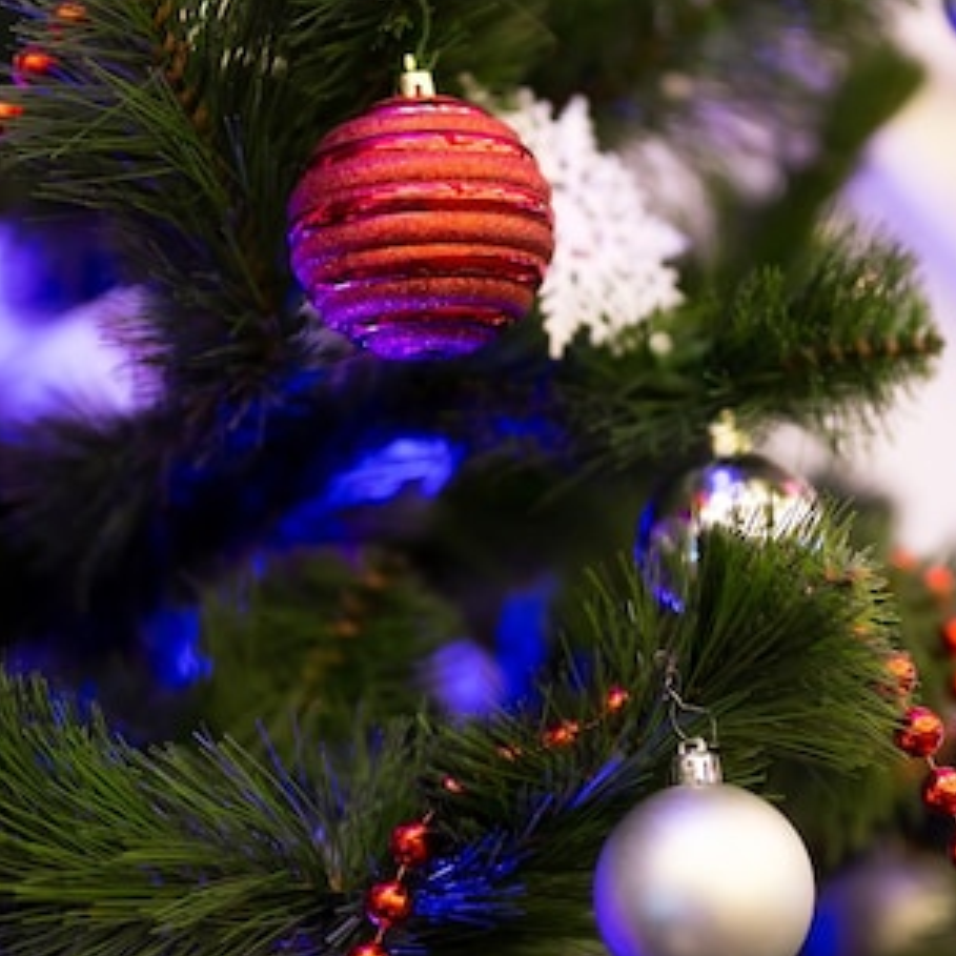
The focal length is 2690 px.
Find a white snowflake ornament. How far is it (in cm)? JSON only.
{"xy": [594, 231], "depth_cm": 93.5}
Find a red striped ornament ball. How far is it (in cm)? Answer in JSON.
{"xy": [421, 225], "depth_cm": 78.5}
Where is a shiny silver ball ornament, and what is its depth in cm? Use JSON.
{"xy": [705, 888], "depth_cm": 72.4}
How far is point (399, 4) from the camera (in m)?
0.82
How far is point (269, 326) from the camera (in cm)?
85.7
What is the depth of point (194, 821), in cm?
77.0
